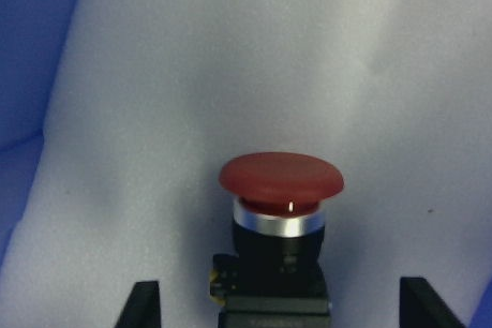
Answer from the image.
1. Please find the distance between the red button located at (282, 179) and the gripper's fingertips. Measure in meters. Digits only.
0.04
